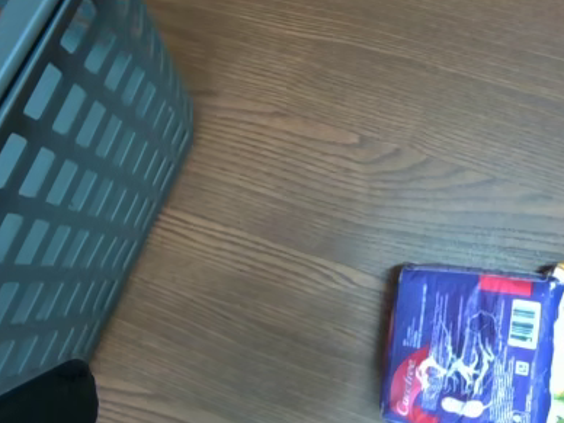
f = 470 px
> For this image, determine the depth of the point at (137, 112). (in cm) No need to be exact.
33 centimeters
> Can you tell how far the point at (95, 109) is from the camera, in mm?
279 millimeters
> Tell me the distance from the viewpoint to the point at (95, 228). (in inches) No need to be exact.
13 inches
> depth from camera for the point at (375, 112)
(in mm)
452 millimeters
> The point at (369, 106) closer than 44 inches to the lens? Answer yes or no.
Yes
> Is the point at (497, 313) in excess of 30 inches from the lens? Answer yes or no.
No
